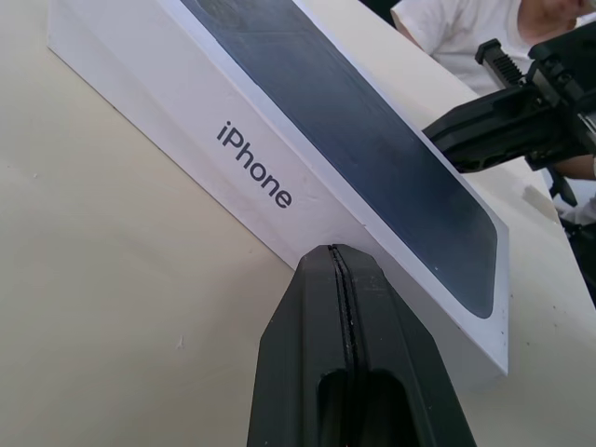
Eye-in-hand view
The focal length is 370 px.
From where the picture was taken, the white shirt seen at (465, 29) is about 33.6 in away.
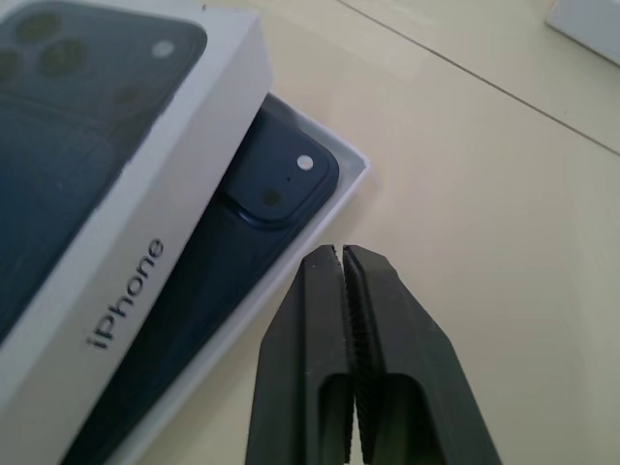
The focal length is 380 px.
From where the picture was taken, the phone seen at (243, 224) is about 5.5 in away.
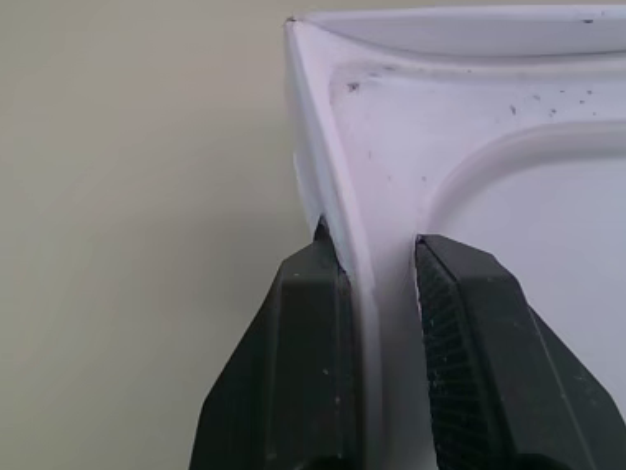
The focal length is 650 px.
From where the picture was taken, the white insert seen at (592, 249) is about 4.4 in away.
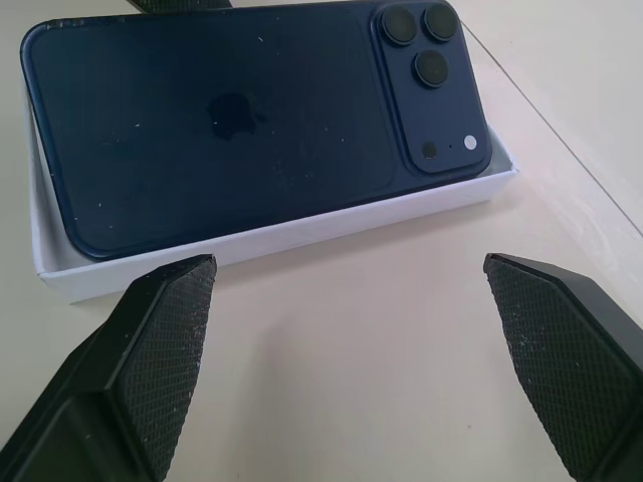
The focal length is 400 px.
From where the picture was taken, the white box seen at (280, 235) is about 5.5 in away.
